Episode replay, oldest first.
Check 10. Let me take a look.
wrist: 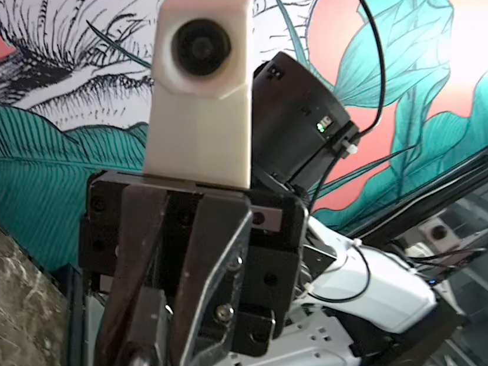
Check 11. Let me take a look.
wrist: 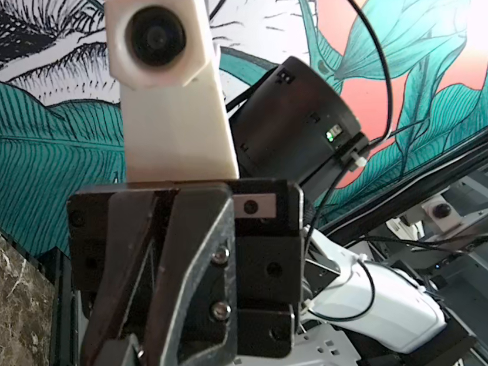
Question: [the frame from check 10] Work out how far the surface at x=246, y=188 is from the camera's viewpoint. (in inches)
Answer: 7.6 in

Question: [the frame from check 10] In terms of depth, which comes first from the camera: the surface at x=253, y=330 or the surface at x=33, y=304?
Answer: the surface at x=253, y=330

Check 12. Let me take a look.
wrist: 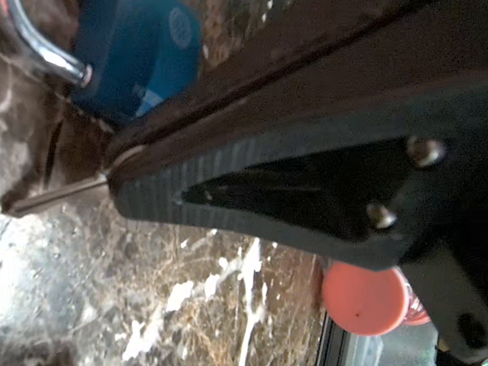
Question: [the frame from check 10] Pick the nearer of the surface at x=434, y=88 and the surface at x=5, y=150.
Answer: the surface at x=5, y=150

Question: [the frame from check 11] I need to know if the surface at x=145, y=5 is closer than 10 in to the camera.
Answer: yep

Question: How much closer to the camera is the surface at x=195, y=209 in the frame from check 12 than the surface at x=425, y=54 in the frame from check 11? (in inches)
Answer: 23.7 in

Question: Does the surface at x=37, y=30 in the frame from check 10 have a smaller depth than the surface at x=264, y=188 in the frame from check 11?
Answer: nope

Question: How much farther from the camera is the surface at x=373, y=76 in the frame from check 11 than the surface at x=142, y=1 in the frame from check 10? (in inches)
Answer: 5.3 in

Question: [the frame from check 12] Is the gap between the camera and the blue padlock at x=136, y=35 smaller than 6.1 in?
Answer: yep

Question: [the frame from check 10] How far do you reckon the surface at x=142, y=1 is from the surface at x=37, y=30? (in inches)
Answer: 6.0 in

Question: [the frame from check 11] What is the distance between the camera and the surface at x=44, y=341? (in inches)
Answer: 17.8 in

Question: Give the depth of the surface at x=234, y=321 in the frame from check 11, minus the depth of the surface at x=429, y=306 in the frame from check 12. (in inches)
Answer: 1.6 in

